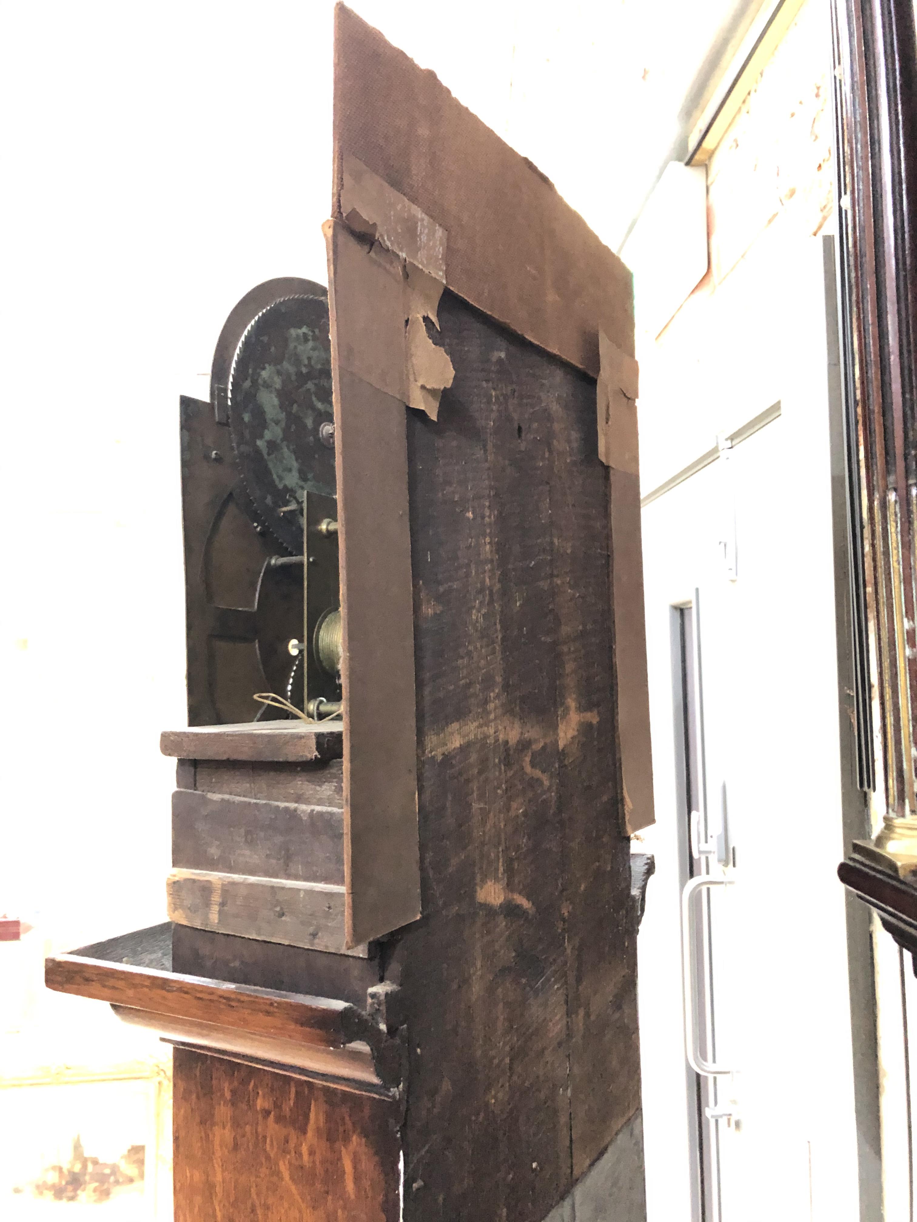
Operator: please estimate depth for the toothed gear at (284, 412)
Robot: Depth: 102.7 cm.
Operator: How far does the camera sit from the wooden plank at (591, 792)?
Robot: 87.4 cm.
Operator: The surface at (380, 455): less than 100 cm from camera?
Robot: yes
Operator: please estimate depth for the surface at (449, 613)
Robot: It's roughly 70.5 cm from the lens.
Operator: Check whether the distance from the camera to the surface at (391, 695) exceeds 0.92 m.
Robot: no
